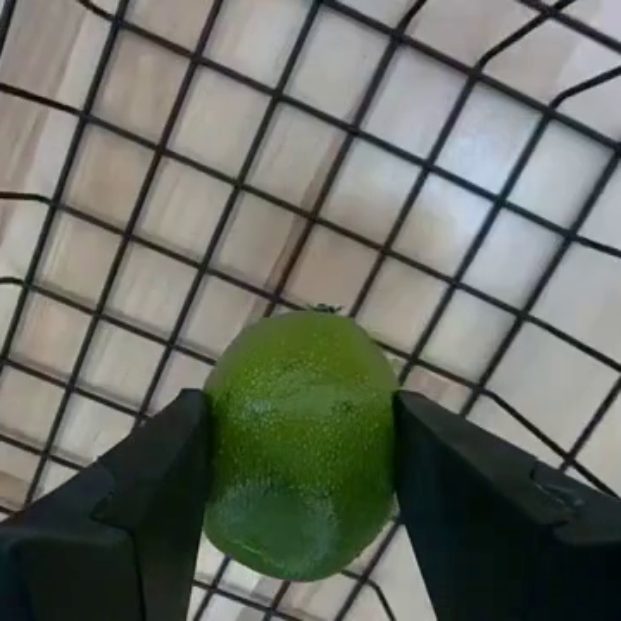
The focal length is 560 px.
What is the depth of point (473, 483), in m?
0.07
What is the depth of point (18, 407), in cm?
19.5
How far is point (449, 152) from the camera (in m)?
0.17
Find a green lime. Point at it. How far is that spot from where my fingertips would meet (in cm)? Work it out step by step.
Where the fingertips would meet: at (301, 413), depth ≈ 11.0 cm
Green lime: at (301, 439), depth ≈ 9.6 cm
Ahead = object depth − fingertip depth = 9.6 − 11.0 = -1.4 cm
Right of the fingertips ≈ -0.1 cm
Down from the fingertips ≈ 0.2 cm
Straight-line distance = √(ahead² + right² + down²) = √((-1.4)² + (-0.1)² + 0.2²) = 1.4 cm
